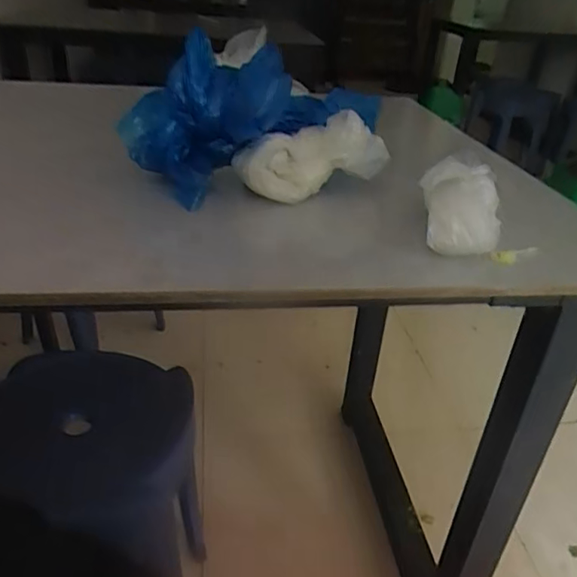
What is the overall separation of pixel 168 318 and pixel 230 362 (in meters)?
0.215

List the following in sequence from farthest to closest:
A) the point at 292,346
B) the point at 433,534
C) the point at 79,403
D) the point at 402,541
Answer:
1. the point at 292,346
2. the point at 433,534
3. the point at 402,541
4. the point at 79,403

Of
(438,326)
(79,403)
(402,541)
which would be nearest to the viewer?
(79,403)

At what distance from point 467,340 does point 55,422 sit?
53.32 inches

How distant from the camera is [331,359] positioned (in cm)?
144.0

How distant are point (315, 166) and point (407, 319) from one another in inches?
49.53

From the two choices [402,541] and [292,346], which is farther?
[292,346]

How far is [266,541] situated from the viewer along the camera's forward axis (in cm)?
105.7

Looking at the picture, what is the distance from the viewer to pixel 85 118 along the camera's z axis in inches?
33.44

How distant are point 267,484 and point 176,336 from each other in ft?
1.781

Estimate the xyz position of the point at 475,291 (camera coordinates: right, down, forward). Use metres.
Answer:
(0.139, 0.002, 0.406)

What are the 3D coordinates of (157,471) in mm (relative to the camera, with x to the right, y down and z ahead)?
(-142, 197, 589)

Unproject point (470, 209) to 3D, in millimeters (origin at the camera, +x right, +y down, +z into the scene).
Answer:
(140, -61, 420)

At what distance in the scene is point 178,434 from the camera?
2.064 ft

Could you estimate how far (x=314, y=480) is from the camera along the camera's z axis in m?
1.149

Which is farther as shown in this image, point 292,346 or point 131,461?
point 292,346

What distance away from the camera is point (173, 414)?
0.656 metres

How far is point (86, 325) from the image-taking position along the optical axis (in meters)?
1.072

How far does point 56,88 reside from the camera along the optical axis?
3.164 ft

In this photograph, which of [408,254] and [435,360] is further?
[435,360]

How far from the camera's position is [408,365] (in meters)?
1.521

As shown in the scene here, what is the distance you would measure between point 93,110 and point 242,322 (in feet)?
2.288

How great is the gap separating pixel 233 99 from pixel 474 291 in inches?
10.47
